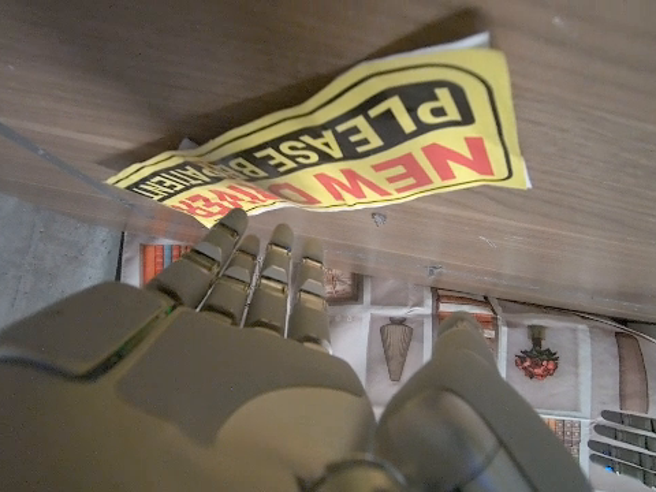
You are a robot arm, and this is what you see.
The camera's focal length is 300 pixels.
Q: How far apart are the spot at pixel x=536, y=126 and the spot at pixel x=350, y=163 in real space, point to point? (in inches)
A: Approximately 2.8 inches
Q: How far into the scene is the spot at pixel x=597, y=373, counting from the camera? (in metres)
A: Approximately 0.733 metres
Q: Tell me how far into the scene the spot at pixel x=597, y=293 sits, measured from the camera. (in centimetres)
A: Approximately 46.4 centimetres
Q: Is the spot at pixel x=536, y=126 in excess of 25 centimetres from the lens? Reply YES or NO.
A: NO
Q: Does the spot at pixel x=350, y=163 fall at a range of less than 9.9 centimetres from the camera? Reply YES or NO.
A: NO
